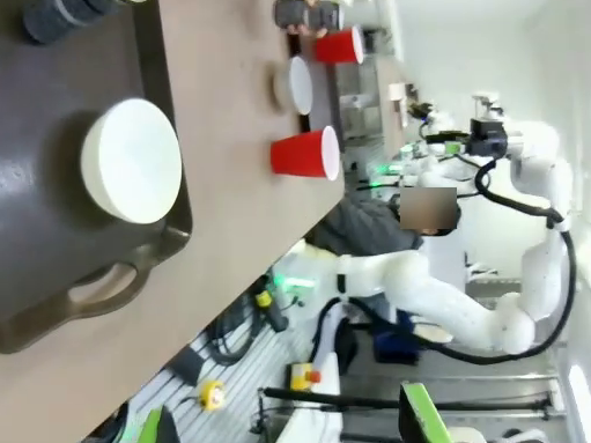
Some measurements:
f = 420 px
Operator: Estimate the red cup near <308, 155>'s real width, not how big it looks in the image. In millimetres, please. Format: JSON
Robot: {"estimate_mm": 76}
